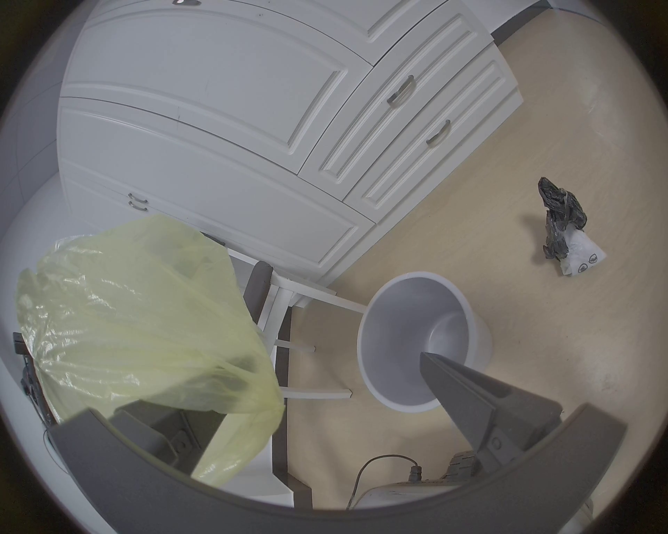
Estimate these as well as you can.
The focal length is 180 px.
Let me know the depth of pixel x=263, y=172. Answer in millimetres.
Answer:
Approximately 530mm.
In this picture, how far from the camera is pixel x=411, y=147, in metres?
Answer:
About 0.493m from the camera.
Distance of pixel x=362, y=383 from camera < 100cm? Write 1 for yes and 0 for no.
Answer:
1
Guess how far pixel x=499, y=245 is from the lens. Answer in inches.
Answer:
I'd say 14.2in.
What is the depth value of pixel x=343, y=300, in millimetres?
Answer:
Roughly 536mm.
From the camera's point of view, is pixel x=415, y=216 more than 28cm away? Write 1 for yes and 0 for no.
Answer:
1
